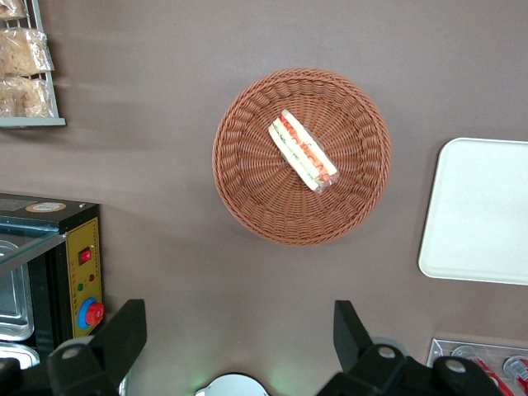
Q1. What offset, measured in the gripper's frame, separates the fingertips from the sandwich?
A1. Right 69 millimeters; up 73 millimeters; forward 333 millimeters

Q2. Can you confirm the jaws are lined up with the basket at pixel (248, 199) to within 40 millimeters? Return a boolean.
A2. True

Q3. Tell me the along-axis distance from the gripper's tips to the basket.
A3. 426 millimeters

